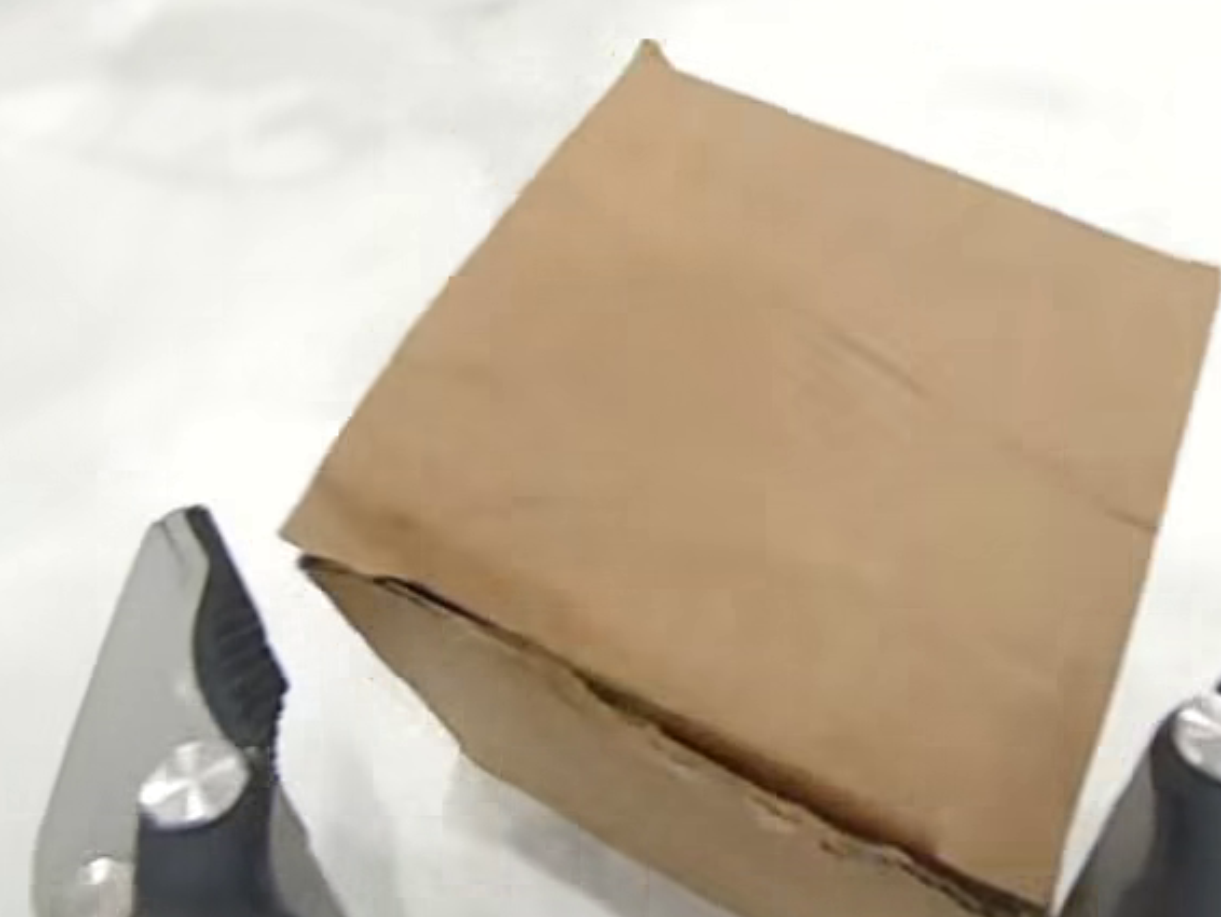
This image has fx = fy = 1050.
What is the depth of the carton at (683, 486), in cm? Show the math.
Real size ≈ 7.1 cm
Edge pixels: (385, 368), (1123, 661)
Size in the image = √((1123 - 385)² + (661 - 368)²) = 794 px
Depth = focal length · real size / size in the image = 1050 · 7.1 / 794 = 9.4 cm
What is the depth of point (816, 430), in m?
0.095
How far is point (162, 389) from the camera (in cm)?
21.4
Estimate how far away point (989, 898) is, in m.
0.086
